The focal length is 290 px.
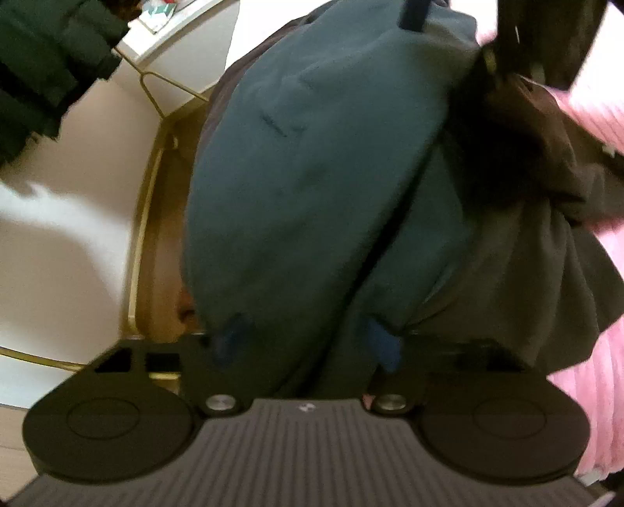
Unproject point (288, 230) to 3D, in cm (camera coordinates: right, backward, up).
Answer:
(-1.2, -14.1, 1.4)

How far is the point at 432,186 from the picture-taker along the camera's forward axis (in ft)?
0.42

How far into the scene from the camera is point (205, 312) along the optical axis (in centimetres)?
15.5

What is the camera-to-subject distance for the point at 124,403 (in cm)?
5.4

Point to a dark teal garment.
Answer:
(312, 175)

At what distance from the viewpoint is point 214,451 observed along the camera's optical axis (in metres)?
0.05

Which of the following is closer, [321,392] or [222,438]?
[222,438]

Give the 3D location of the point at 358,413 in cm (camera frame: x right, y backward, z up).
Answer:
(1.0, -6.1, -3.5)

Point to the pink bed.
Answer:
(593, 389)

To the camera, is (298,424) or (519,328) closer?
(298,424)

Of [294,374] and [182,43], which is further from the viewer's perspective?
[182,43]

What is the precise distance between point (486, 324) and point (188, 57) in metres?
1.55

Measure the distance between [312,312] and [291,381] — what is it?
0.118ft

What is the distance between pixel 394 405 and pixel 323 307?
2.81 inches

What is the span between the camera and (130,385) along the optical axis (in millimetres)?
61

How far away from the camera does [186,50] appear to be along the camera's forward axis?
104.3 cm

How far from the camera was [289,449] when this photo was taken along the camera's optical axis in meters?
0.05

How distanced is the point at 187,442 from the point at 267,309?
0.09 metres

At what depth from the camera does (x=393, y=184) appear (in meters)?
0.12
